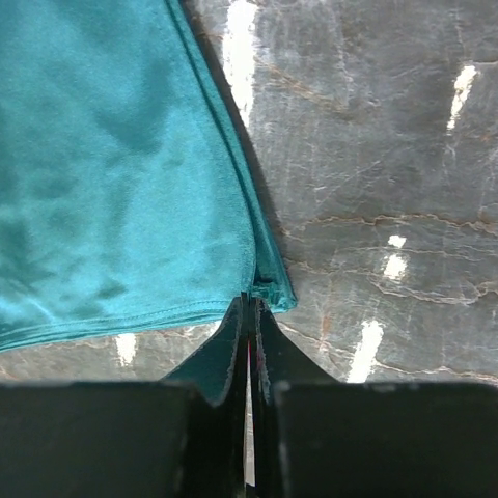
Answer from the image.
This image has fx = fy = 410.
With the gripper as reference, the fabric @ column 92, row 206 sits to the left.
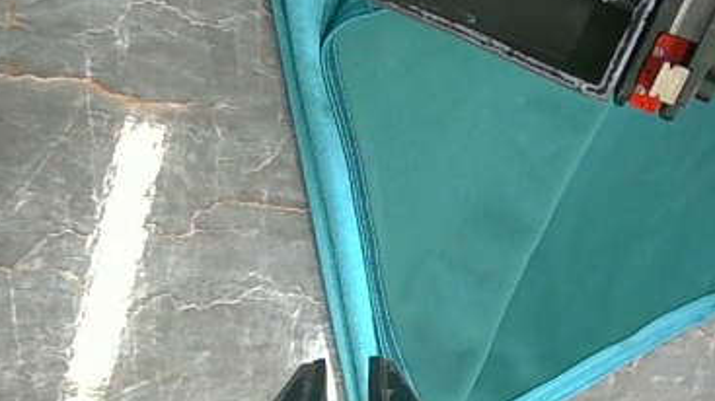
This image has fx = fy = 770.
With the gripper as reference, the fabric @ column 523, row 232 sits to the right.
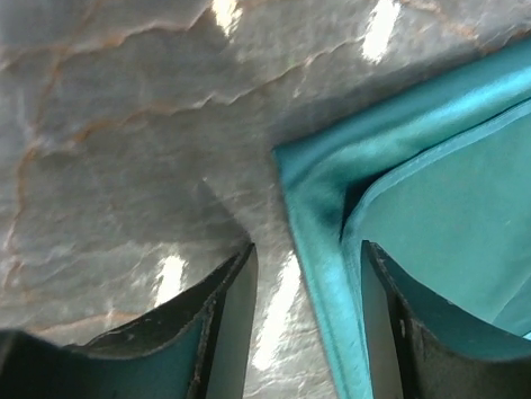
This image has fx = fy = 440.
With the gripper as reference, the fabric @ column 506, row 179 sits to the right.
